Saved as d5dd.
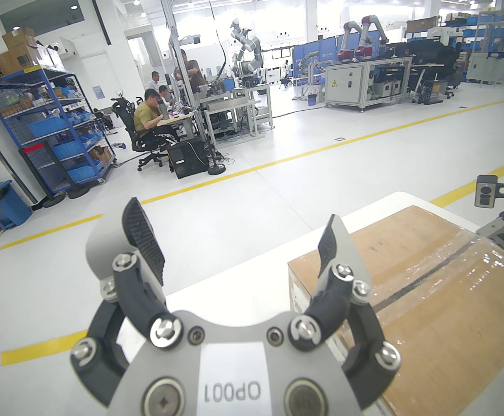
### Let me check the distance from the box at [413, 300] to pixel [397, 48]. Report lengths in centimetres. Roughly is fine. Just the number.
530

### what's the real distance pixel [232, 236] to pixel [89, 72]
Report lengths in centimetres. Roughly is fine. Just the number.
687

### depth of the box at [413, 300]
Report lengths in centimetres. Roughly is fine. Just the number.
23

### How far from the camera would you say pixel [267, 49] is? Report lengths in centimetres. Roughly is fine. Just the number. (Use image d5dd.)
594

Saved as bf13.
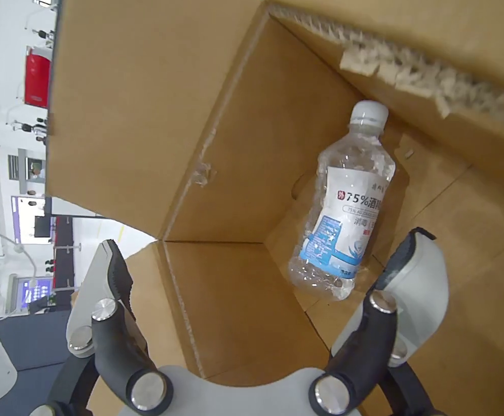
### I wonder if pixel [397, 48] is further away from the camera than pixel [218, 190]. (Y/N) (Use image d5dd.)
Y

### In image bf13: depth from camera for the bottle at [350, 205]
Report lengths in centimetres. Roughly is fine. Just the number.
20

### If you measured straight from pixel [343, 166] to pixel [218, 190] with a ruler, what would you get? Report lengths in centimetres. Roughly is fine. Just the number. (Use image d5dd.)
145

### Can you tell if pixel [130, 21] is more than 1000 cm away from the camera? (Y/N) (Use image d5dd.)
N

